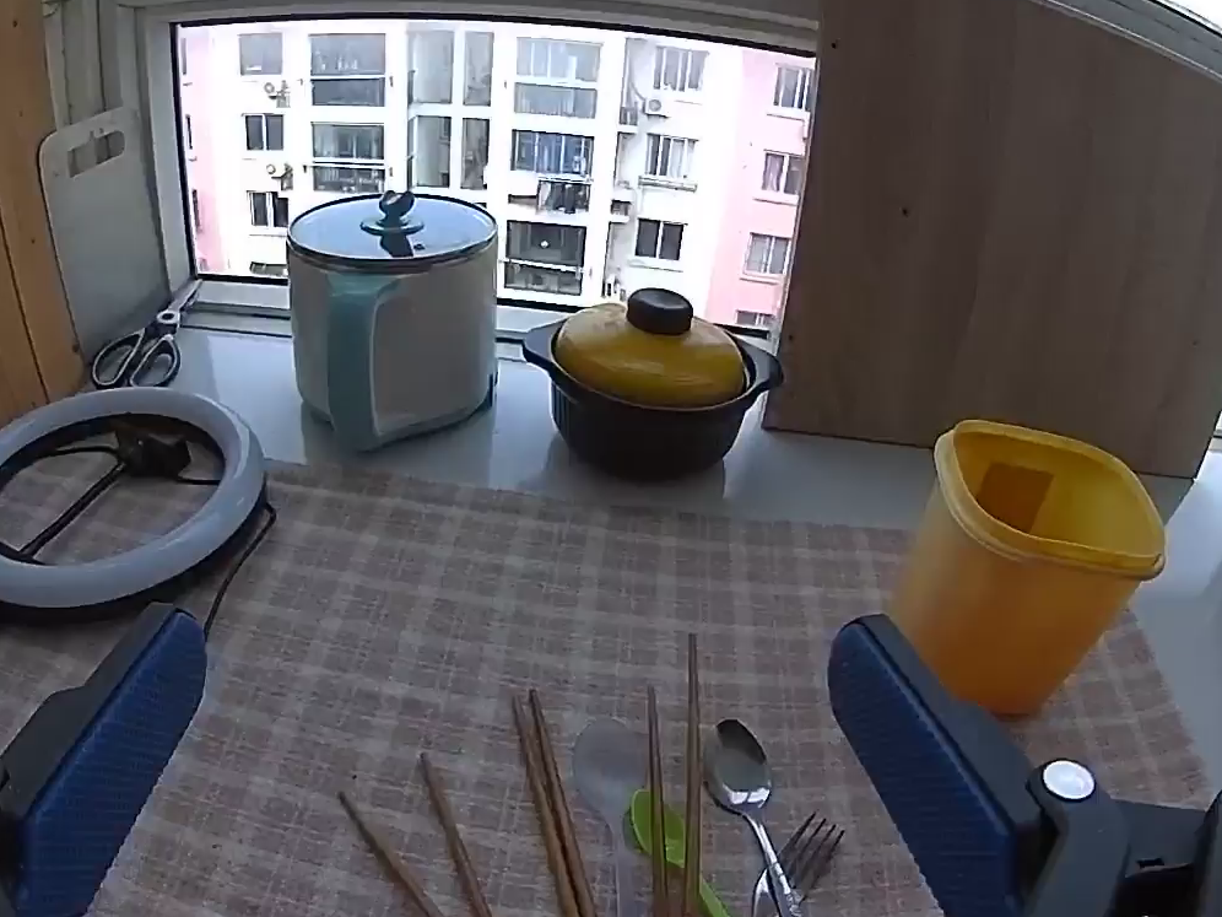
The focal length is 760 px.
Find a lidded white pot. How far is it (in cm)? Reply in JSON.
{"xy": [391, 314], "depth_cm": 51.8}
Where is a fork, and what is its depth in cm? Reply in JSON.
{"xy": [809, 855], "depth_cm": 29.9}
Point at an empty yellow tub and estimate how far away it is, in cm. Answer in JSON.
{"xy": [1023, 560], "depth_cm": 29.6}
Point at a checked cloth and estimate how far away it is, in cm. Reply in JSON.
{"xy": [385, 609], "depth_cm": 43.9}
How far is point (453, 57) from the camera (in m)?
0.652
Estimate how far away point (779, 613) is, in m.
0.447
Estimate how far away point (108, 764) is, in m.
0.074
